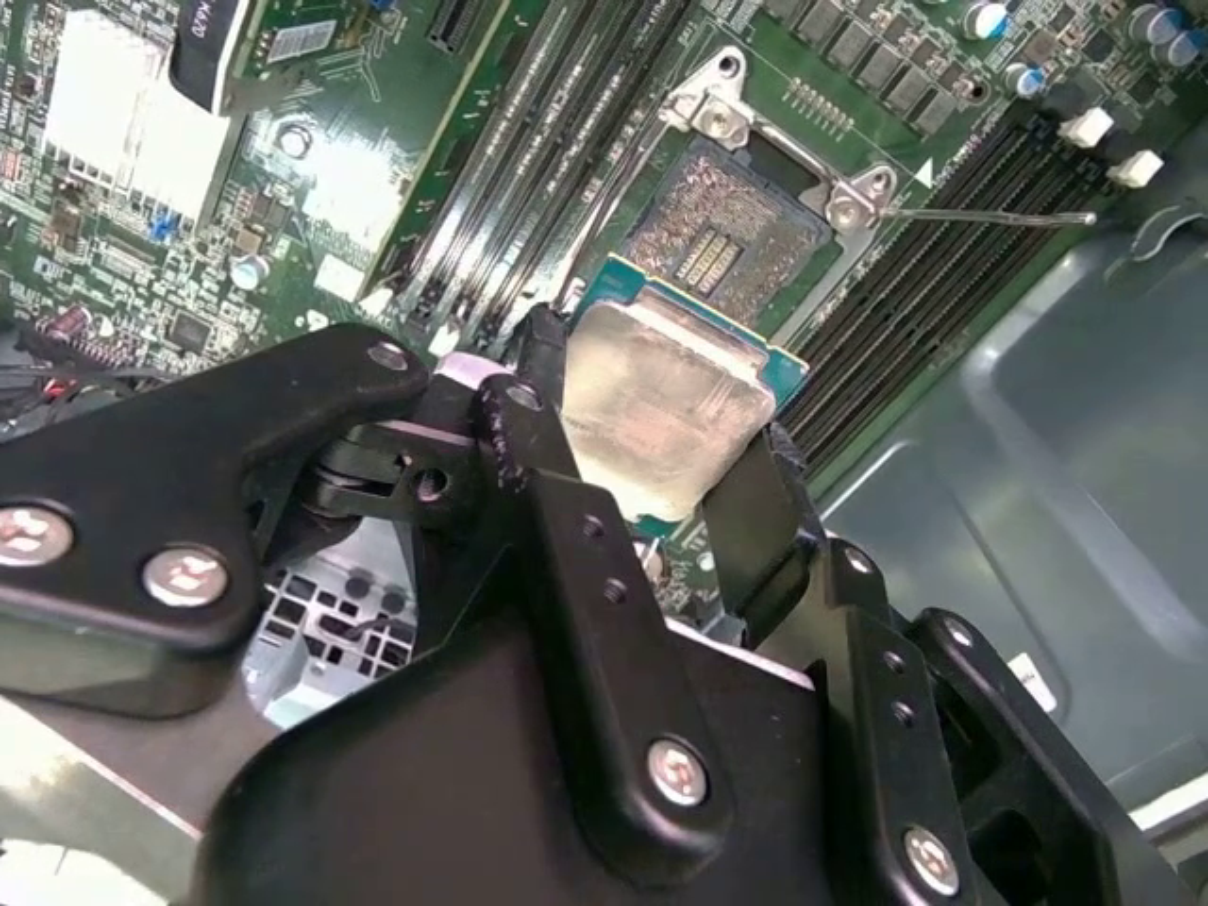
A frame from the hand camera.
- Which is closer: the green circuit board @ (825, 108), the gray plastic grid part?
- Of the green circuit board @ (825, 108) and the gray plastic grid part, the one in front from the camera's view is the green circuit board.
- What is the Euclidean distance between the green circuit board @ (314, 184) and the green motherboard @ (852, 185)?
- The distance separating the green circuit board @ (314, 184) and the green motherboard @ (852, 185) is roughly 16 centimetres.
